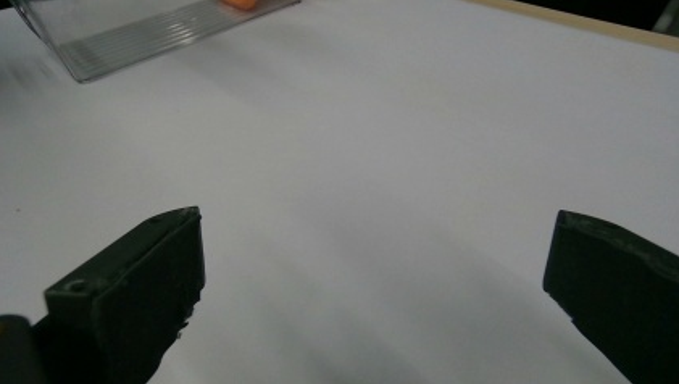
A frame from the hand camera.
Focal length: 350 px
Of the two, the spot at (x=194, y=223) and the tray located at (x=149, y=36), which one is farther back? the tray located at (x=149, y=36)
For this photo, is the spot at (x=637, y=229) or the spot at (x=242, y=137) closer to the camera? the spot at (x=637, y=229)
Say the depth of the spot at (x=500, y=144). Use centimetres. 22 cm
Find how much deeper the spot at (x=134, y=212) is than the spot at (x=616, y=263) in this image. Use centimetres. 13 cm
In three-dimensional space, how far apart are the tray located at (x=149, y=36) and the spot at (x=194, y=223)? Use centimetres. 36 cm
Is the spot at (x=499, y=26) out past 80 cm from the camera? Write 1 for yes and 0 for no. 0
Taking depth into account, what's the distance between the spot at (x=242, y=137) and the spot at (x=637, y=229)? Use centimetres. 23 cm
